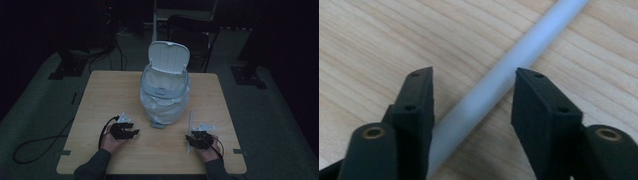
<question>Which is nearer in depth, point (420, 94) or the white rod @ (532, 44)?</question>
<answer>point (420, 94)</answer>
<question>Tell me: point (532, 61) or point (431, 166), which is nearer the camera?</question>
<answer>point (431, 166)</answer>
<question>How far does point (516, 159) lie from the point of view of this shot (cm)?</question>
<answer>approximately 11.0 centimeters</answer>
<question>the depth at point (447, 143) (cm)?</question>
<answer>approximately 9.6 centimeters</answer>
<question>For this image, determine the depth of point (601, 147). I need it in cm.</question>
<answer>approximately 6.5 centimeters</answer>
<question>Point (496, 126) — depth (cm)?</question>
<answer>approximately 11.4 centimeters</answer>
